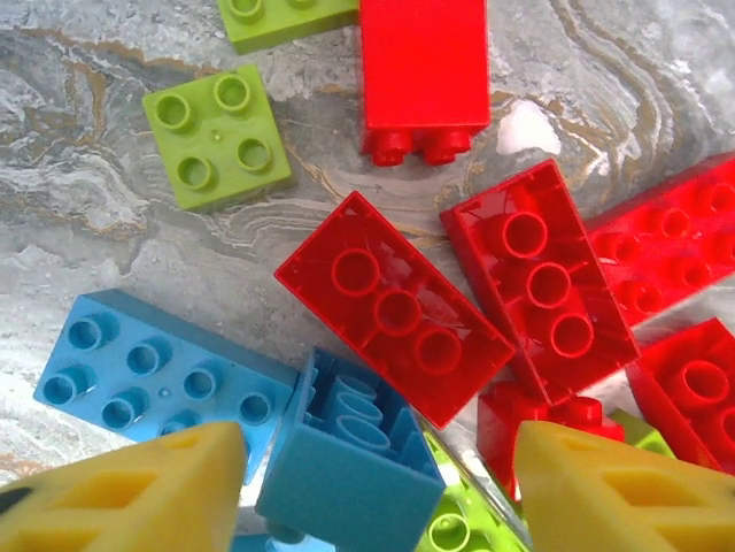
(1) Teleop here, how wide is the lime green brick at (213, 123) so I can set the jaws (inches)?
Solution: 1.2
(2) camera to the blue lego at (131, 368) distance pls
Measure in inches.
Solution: 4.8
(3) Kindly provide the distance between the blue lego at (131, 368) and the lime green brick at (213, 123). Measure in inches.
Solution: 2.7
